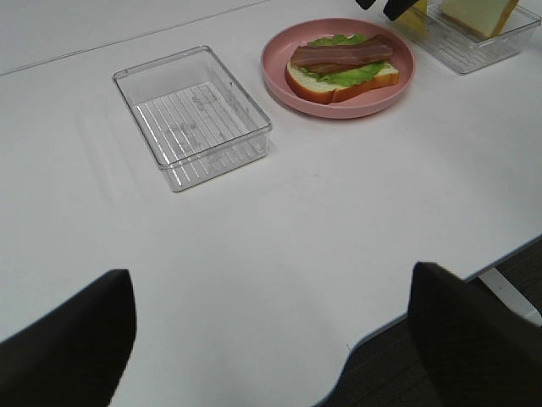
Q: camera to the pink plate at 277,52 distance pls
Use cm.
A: 61.7
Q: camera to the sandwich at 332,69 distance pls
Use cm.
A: 55.3
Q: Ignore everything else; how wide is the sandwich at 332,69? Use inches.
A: 5.8
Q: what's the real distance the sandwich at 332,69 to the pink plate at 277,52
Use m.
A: 0.105
